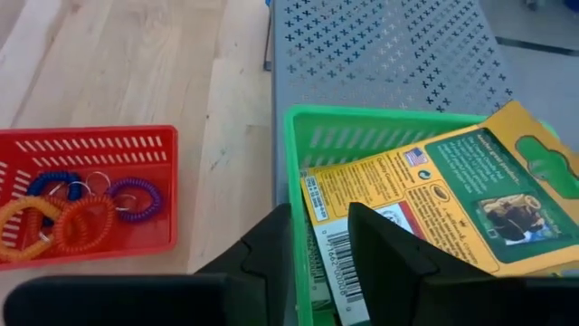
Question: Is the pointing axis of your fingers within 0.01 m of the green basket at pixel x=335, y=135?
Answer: no

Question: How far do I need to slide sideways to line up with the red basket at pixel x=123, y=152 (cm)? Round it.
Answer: left: 17

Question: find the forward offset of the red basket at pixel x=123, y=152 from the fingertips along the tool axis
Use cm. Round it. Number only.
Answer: 17

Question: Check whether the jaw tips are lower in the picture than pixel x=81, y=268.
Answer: no

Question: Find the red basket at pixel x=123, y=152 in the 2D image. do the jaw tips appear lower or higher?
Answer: lower

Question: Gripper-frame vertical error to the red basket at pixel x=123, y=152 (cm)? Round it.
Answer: down: 3

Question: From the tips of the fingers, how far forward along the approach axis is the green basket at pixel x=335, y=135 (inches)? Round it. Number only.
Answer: 2

